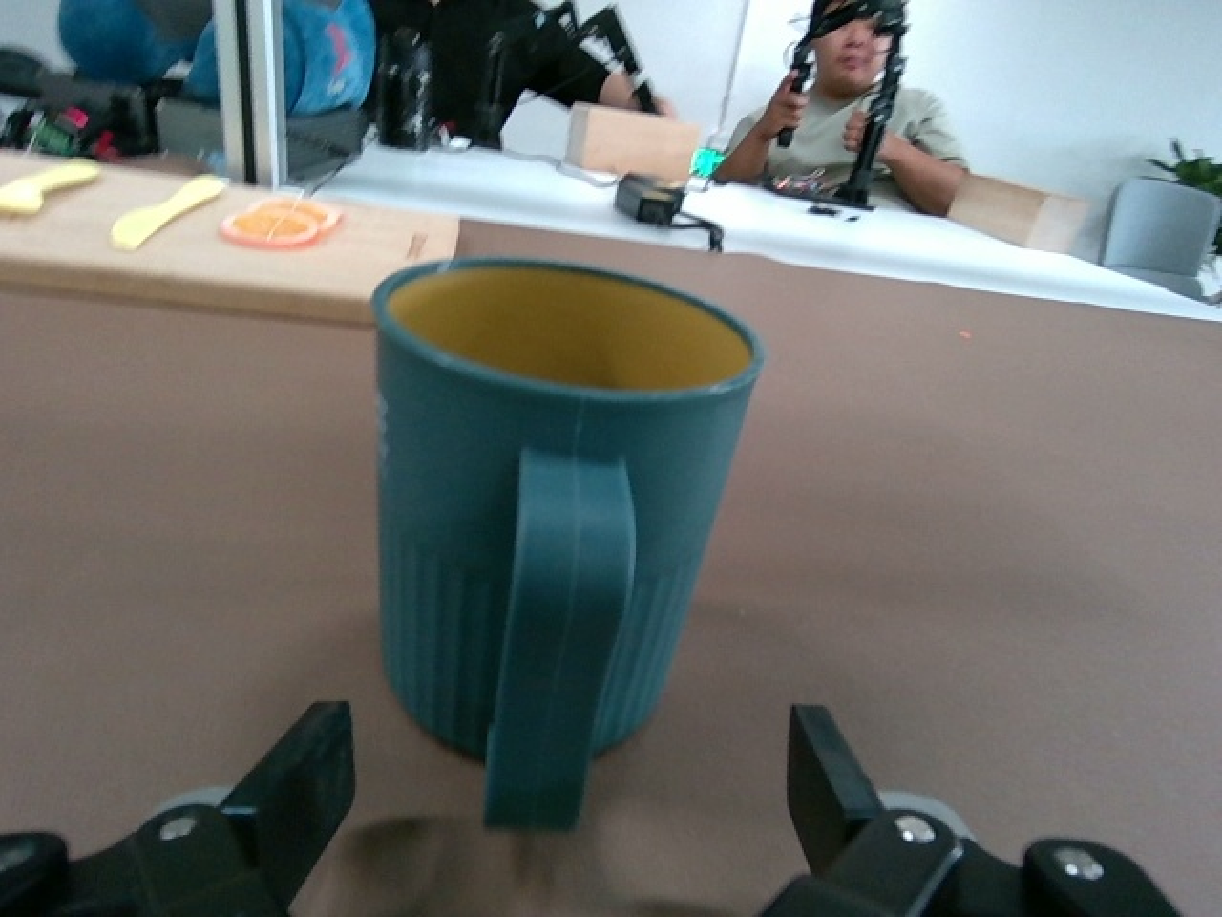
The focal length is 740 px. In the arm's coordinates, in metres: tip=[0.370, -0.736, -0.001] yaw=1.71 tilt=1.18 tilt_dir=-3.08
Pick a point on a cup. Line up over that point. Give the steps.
Cup: at (562, 402)
Where the gripper would land: (570, 746)
Error right in the picture: about -0.013 m
Error up in the picture: about -0.006 m (measured in the arm's xy plane; from this camera angle, the point appears above the landing spot)
Picture right, in the arm's axes = (cos(yaw), sin(yaw)) = (cos(1.71), sin(1.71)) = (-0.139, 0.990)
Picture up, in the arm's axes = (-sin(yaw), cos(yaw)) = (-0.990, -0.139)
Move = error right * picture right + error up * picture up = -0.013 * (-0.139, 0.990) + (-0.006) * (-0.990, -0.139) = (0.008, -0.012) m
Goal = tip + move = (0.370, -0.736) + (0.008, -0.012) = (0.378, -0.748) m
Length of the move = sqrt(0.008^2 + (-0.012)^2) = 0.014 m
Already lined up (within 0.02 m)? 0.014 < 0.02, so yes
